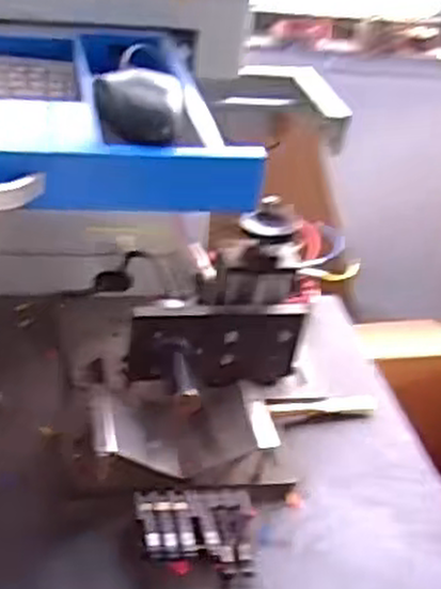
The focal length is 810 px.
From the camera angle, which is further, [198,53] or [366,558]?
[198,53]

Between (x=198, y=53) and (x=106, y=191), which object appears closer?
(x=106, y=191)

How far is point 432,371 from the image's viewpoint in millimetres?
1667

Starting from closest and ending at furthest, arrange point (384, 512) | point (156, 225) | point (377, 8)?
point (384, 512) < point (156, 225) < point (377, 8)

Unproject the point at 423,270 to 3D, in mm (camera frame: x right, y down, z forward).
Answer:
(512, -57, 2141)

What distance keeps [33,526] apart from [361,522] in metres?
0.32

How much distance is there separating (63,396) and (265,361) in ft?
0.76

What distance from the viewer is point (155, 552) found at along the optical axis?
71.7 cm

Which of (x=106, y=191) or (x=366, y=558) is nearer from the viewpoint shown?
(x=106, y=191)

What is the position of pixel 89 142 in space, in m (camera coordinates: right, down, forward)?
(-0.101, -0.116, 0.625)

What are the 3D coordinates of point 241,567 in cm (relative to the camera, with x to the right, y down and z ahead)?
(2.0, 25.1, 74.0)

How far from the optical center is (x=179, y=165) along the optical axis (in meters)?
0.63

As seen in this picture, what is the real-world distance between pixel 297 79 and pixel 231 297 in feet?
0.85

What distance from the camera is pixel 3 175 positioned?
1.943 ft

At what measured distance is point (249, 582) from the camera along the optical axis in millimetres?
739

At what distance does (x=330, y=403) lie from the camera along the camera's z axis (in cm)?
94.9

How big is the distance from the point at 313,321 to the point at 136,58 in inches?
17.44

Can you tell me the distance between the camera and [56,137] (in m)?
0.63

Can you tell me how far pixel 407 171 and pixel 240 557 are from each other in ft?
5.05

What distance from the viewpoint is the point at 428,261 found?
6.994 ft

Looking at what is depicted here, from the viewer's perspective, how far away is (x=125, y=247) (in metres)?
1.05

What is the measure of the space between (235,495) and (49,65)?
44.8cm

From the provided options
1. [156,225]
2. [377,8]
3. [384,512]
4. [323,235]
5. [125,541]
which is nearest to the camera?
[125,541]
